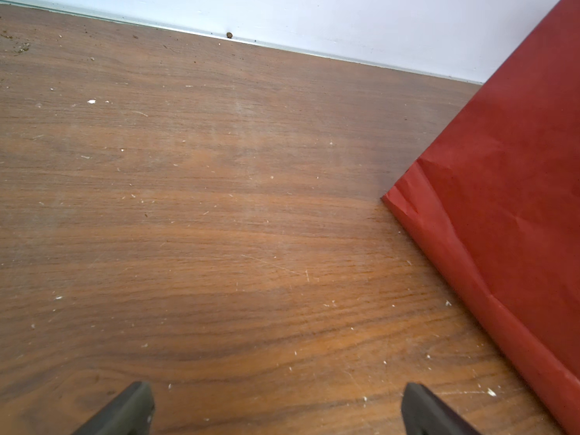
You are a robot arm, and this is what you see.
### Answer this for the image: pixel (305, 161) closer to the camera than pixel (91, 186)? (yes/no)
No.

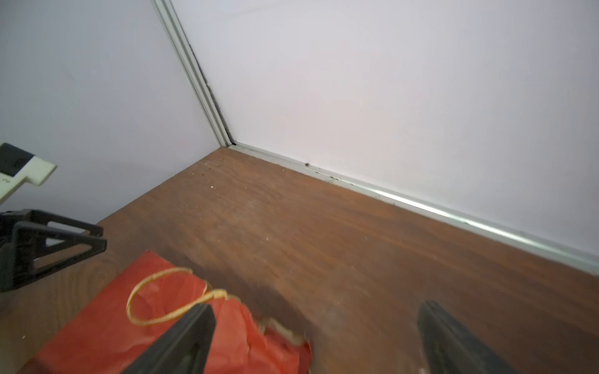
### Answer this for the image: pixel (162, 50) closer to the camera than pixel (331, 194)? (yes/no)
No.

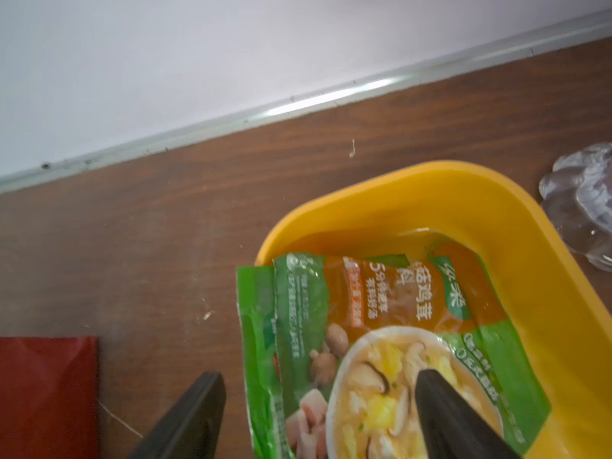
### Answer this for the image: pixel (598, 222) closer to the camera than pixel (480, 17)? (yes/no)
Yes.

